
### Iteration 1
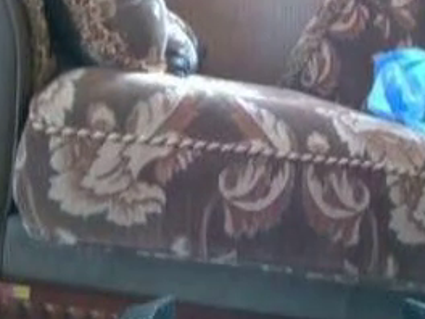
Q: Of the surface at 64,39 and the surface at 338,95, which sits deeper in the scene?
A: surface at 338,95
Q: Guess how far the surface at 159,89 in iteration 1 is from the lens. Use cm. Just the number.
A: 94.6

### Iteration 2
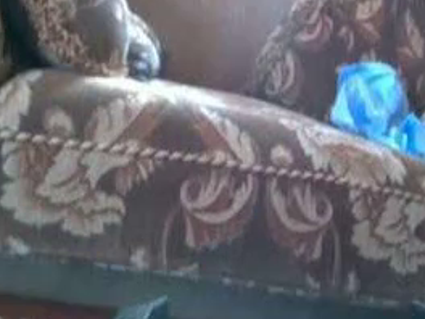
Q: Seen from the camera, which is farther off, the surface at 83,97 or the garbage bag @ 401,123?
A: garbage bag @ 401,123
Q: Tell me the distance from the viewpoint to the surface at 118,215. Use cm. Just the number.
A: 88.0

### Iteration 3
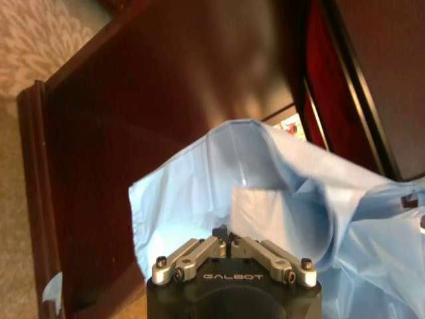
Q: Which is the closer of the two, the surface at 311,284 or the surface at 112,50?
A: surface at 311,284
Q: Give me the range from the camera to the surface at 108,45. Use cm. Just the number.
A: 45.0
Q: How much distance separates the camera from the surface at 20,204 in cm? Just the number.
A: 46.3
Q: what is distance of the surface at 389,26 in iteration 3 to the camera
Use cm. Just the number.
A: 28.5

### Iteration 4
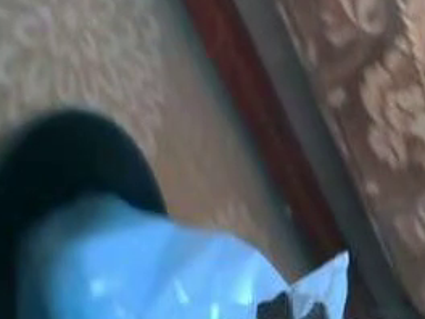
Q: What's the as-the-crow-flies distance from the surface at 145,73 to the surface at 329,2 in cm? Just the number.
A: 34.1

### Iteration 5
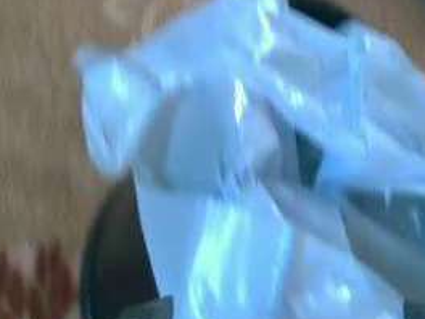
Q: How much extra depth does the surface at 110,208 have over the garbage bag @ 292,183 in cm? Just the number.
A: 18.2

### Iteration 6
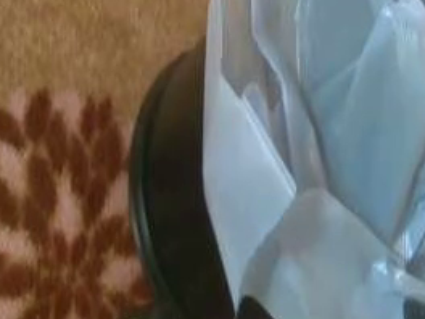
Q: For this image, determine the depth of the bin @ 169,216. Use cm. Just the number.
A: 39.7
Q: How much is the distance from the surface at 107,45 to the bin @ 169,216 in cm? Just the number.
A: 12.3
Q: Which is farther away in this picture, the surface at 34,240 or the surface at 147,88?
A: surface at 147,88
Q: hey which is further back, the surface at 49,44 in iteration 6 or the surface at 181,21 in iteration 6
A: surface at 181,21 in iteration 6
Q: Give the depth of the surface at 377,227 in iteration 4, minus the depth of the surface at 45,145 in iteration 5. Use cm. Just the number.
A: 49.8
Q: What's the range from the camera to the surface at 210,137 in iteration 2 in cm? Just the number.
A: 92.7
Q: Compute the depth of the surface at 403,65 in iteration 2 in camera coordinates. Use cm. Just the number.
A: 161.7
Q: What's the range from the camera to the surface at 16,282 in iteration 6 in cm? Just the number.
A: 35.6
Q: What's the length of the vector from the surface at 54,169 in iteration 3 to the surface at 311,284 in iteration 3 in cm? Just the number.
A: 53.7
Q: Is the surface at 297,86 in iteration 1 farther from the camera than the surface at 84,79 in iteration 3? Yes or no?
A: Yes
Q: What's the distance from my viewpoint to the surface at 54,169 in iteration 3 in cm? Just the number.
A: 47.1
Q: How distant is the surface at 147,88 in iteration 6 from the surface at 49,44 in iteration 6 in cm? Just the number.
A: 8.1
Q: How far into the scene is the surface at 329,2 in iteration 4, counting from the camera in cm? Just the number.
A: 78.0
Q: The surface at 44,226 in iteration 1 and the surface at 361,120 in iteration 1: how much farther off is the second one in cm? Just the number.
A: 17.0
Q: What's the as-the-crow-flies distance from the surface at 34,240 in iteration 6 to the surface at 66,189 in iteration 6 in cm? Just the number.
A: 3.6
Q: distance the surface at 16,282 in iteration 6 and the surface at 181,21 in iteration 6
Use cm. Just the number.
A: 22.4
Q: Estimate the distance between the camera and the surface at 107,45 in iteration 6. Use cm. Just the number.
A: 43.8
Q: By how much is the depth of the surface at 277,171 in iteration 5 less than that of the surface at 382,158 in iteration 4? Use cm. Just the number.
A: 59.7
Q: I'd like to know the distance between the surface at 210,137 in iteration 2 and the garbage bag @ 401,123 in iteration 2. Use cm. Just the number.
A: 68.7
